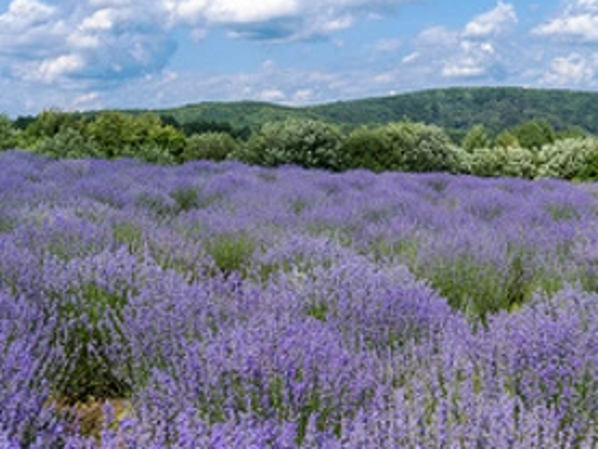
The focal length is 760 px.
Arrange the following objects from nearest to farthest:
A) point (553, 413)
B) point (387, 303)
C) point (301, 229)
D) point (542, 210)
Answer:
point (553, 413), point (387, 303), point (301, 229), point (542, 210)

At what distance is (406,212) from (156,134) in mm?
33237

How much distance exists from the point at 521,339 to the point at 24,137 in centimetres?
3788

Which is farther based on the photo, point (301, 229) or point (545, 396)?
point (301, 229)

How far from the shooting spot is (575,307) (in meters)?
3.46

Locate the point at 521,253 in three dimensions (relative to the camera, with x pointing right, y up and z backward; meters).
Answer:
(1.72, -0.22, -5.67)

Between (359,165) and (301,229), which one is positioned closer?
(301,229)

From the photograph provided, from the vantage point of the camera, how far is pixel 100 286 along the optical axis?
4.02m

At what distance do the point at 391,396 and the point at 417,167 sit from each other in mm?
25078

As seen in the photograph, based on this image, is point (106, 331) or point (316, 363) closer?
point (316, 363)

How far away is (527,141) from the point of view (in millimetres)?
52193

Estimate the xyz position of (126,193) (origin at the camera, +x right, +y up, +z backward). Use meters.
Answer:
(-1.65, 0.30, -7.56)

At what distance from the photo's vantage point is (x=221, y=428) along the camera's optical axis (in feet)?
6.88

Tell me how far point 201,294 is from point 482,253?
7.46ft

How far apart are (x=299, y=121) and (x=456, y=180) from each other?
51.4 ft

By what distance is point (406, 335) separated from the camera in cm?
342

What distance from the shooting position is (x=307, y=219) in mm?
6579

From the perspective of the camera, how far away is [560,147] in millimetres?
31272

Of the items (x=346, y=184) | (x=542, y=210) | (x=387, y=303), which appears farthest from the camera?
(x=346, y=184)

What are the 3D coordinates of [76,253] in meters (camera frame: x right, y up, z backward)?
(-1.33, -0.18, -4.75)

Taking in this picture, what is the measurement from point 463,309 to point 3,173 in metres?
6.39

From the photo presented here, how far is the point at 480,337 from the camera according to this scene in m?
3.06

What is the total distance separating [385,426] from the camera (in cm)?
226
